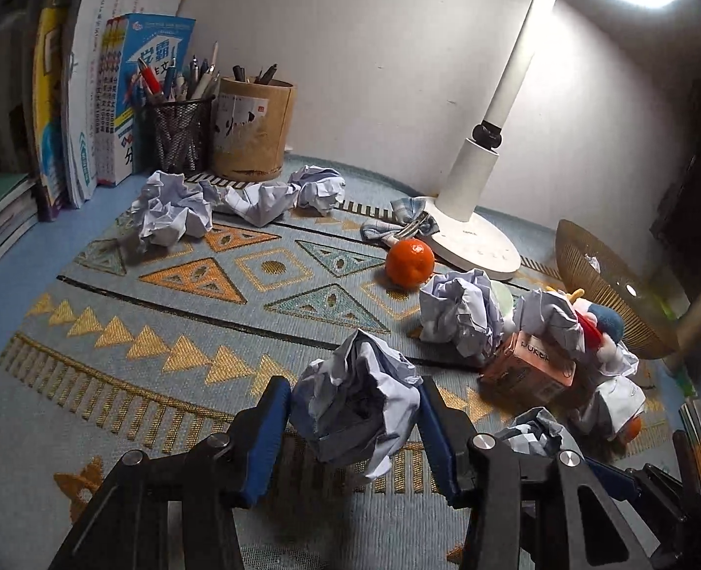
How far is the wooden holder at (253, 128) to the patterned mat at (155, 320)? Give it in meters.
approximately 0.233 m
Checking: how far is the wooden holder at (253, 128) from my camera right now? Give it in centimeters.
approximately 28.9 cm
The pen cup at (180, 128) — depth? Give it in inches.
approximately 11.0 in
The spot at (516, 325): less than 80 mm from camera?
no
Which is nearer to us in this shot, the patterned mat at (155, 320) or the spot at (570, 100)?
the patterned mat at (155, 320)
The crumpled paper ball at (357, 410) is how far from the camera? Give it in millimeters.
approximately 97 mm
